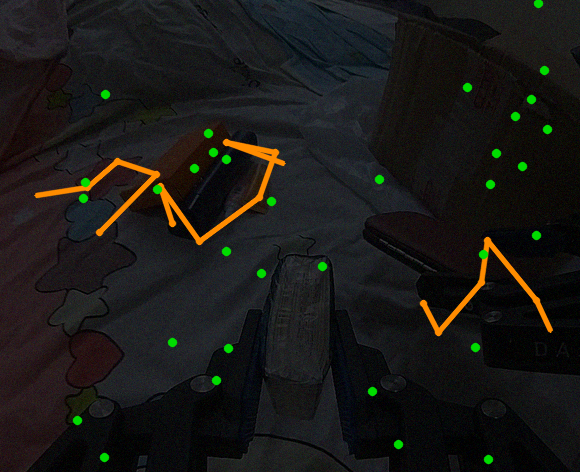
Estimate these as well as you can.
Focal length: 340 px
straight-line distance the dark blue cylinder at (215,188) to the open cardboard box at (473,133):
21.7cm
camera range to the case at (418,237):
18.0cm
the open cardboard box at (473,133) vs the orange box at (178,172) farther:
the orange box
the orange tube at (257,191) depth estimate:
31.3cm
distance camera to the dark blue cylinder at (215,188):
28.3cm
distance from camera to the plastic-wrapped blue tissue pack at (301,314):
10.1cm
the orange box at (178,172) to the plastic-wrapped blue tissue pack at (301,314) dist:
20.3cm
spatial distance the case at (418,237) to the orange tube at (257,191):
17.3cm
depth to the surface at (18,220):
27.9cm
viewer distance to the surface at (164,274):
25.2cm
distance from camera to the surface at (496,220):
22.9cm
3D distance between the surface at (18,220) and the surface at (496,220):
46.1cm
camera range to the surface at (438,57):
23.0cm
